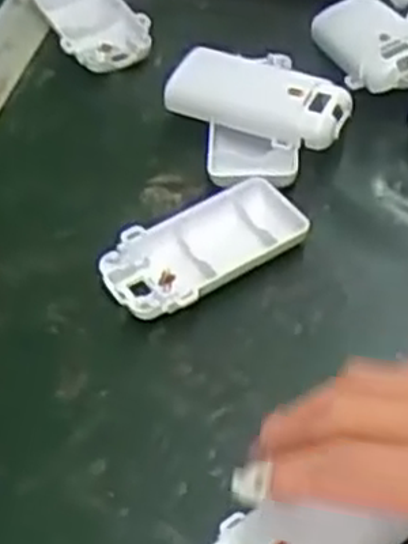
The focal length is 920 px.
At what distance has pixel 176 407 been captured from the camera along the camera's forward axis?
1.274ft

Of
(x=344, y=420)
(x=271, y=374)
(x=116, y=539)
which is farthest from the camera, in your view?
(x=271, y=374)

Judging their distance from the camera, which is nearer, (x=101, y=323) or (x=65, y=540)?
(x=65, y=540)

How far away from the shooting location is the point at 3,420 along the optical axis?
393mm

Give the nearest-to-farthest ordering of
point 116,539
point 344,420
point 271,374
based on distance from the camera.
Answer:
point 344,420 < point 116,539 < point 271,374

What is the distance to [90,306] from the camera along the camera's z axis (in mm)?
428

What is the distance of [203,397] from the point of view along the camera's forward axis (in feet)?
1.280

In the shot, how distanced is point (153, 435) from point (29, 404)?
5.7cm

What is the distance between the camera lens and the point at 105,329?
42.0 centimetres

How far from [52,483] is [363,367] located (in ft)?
0.456

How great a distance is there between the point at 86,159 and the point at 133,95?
50 mm

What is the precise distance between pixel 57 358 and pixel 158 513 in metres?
0.090

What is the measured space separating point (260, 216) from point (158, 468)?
0.451 ft

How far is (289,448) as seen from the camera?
0.298 metres

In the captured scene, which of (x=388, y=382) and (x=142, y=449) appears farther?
(x=142, y=449)

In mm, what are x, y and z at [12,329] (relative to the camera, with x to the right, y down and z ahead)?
(-87, 27, 426)

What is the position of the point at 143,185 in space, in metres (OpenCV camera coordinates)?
(-0.031, -0.045, 0.488)

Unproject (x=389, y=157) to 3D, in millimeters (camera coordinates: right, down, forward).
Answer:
(97, -60, 480)

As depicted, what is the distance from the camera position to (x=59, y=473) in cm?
37.3

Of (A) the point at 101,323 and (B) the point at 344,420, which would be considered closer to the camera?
(B) the point at 344,420

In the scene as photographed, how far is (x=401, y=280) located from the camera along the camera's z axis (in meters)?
0.425

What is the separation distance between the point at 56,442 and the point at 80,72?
0.799 feet

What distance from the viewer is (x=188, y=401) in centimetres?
39.0
